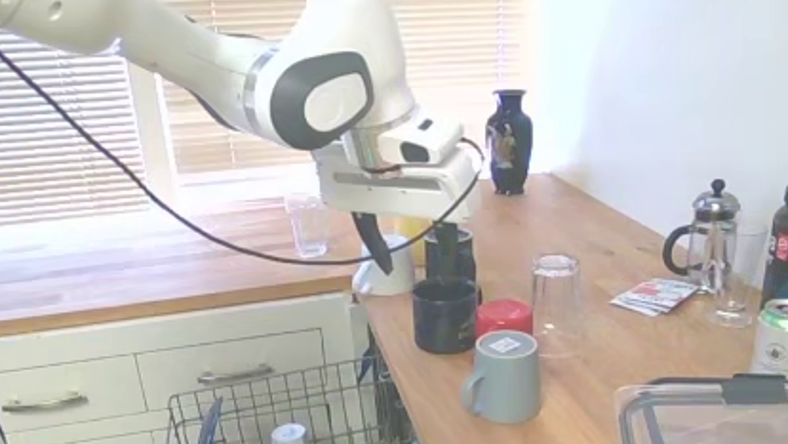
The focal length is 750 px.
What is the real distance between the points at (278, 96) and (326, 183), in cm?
20.9
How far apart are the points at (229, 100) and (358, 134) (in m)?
0.13
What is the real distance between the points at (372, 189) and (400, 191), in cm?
3.8
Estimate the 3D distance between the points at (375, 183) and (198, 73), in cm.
22.1
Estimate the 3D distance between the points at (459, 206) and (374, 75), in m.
0.16
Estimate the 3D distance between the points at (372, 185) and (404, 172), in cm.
6.3
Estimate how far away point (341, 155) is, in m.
0.84
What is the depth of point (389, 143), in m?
0.77
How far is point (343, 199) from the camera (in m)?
0.88
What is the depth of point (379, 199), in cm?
84.9
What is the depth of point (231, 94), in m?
0.73
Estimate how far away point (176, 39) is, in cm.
70.5
